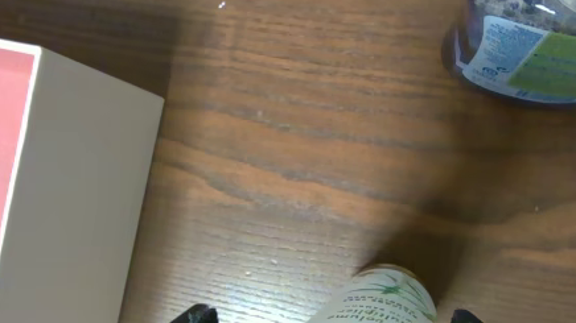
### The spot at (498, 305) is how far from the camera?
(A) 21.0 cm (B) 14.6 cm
(A)

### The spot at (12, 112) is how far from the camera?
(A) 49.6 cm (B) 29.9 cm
(B)

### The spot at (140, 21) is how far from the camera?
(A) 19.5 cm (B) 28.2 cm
(B)

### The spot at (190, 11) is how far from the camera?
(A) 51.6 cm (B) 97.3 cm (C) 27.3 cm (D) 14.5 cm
(C)

